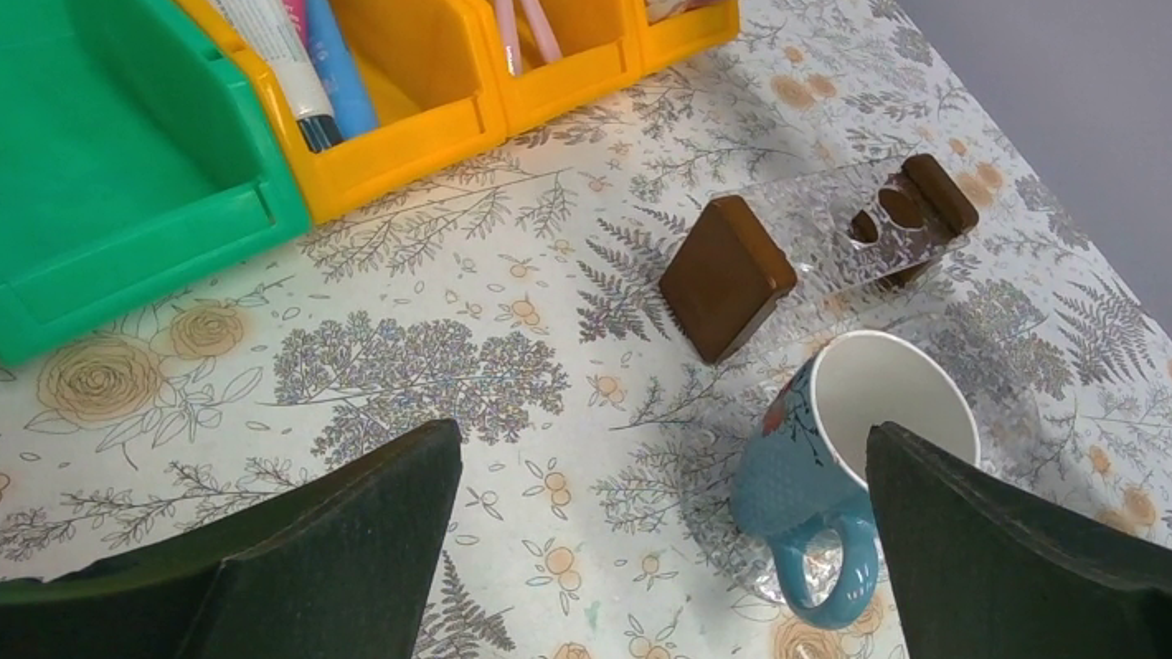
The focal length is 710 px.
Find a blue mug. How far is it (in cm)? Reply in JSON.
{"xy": [832, 456], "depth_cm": 26.6}
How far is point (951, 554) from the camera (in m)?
0.106
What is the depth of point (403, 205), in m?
0.381
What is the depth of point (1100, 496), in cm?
48.0
